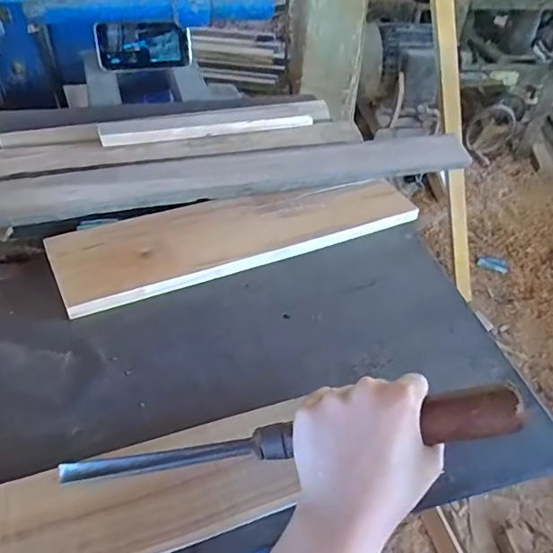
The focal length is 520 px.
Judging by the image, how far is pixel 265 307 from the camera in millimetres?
493

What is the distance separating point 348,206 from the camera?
1.963 ft

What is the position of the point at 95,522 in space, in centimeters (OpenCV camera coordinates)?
(-11.4, 15.5, 32.7)

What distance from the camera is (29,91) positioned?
3.055ft

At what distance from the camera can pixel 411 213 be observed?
0.594m

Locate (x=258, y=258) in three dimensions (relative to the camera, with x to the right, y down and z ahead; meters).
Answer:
(-0.018, -0.018, 0.522)

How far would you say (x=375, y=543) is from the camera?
278 millimetres

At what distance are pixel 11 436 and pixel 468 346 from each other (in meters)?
0.385

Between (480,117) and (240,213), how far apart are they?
1.712 metres

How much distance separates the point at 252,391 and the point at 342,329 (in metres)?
0.110

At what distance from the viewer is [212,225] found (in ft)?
1.786

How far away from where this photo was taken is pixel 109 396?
40.9cm

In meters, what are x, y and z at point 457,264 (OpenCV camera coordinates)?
(0.547, -0.037, 1.567)

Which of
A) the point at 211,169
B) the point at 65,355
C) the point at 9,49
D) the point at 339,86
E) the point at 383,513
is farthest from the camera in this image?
the point at 339,86

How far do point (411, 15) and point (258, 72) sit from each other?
1092 millimetres

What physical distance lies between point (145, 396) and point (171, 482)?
0.083 metres

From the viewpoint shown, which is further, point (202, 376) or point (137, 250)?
point (137, 250)

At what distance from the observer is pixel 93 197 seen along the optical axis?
0.540 m

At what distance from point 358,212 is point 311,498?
364 millimetres

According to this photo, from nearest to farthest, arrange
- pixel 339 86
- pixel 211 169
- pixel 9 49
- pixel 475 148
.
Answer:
pixel 211 169 < pixel 9 49 < pixel 339 86 < pixel 475 148

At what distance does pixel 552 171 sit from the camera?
204.9cm

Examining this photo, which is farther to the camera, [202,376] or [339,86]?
[339,86]

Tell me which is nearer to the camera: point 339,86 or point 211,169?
point 211,169
